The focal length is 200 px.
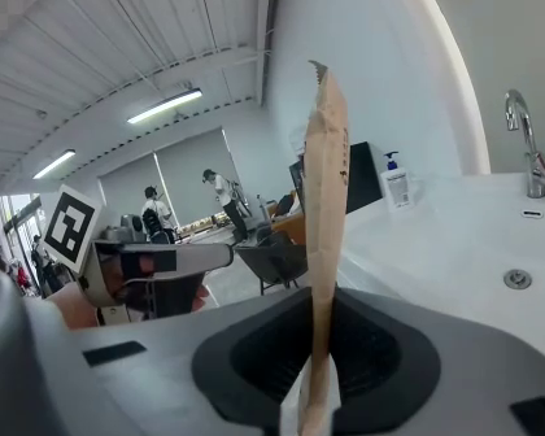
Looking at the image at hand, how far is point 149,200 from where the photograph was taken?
3.62m

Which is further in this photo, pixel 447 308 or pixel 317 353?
pixel 447 308

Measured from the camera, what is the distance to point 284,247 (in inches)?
47.52

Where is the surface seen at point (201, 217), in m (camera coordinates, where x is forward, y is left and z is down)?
(4.079, 1.435, 0.005)

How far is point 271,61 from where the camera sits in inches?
86.54

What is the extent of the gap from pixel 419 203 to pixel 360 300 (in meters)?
0.61

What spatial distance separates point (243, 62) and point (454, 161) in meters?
2.82

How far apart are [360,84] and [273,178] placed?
3.06 meters

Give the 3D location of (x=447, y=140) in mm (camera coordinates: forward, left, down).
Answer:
(452, -572, -247)

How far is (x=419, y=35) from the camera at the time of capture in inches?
13.83

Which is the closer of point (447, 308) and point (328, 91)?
point (328, 91)

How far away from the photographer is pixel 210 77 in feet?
8.64

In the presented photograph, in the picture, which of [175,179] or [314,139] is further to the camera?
[175,179]

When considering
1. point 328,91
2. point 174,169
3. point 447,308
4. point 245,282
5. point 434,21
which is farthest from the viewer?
point 174,169

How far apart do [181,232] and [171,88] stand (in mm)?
2710

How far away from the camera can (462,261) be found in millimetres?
232

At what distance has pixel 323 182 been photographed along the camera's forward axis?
0.302 feet

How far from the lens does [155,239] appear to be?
332.2 cm

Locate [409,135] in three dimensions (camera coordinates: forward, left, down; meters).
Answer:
(0.614, -0.541, -0.327)

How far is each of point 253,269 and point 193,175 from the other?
313.3 cm

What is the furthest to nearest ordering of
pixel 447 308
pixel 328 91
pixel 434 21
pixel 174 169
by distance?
pixel 174 169, pixel 434 21, pixel 447 308, pixel 328 91

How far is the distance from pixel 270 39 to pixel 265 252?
2522 mm

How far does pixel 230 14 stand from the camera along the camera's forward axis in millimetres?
1508
